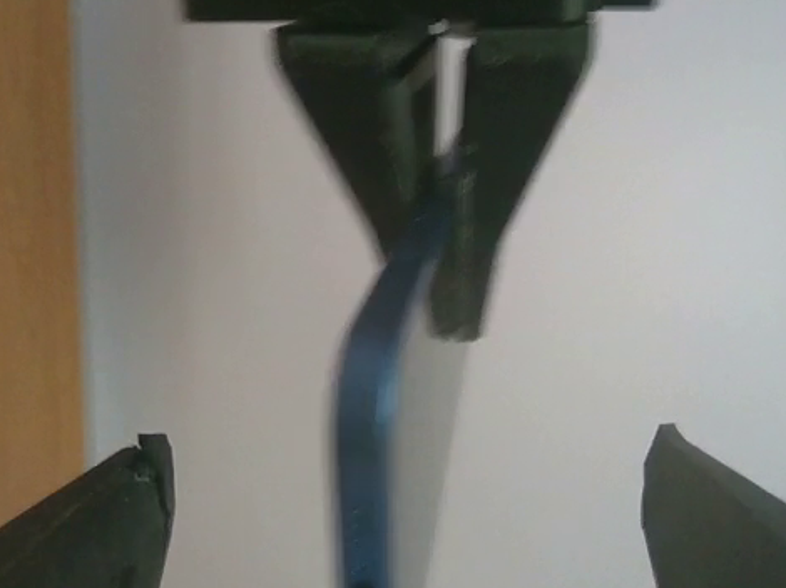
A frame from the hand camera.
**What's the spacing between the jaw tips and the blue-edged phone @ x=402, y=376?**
about 20mm

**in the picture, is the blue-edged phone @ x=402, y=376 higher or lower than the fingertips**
higher

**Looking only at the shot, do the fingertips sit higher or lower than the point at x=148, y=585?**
higher

